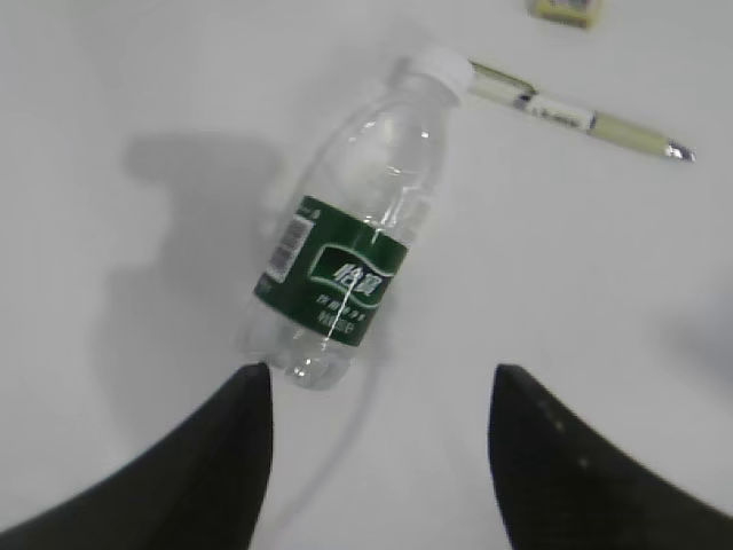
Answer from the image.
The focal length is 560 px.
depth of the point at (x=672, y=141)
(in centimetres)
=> It's about 29.4 centimetres away.
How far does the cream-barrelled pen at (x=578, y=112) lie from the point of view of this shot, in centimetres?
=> Somewhere near 29.7 centimetres.
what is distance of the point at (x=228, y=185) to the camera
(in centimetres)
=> Approximately 32.3 centimetres.
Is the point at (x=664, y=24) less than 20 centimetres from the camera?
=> no
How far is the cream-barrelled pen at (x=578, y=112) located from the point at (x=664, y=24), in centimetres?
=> They're about 6.8 centimetres apart.
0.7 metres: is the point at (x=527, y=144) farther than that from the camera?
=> no
